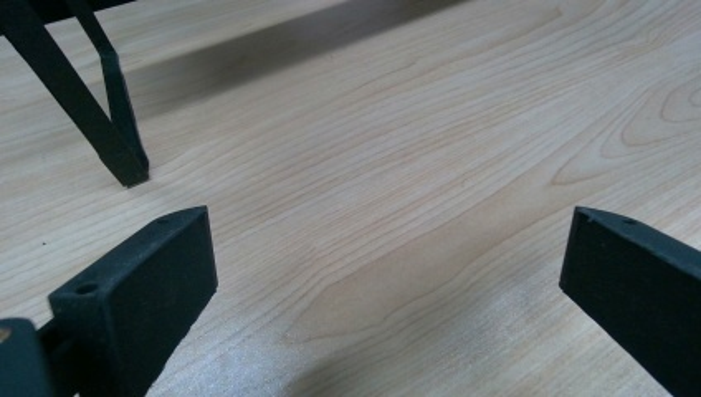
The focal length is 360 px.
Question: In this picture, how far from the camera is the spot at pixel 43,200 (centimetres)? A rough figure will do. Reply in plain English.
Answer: That's 15 cm.

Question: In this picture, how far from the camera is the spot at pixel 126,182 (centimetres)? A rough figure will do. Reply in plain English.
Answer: That's 15 cm.

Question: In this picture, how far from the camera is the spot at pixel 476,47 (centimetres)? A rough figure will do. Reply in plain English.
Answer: That's 20 cm.

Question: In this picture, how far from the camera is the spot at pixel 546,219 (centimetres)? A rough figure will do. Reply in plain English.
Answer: That's 12 cm.

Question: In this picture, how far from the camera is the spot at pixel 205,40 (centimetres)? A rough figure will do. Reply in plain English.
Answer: That's 24 cm.

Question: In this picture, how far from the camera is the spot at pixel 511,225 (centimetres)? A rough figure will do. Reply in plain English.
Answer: That's 12 cm.

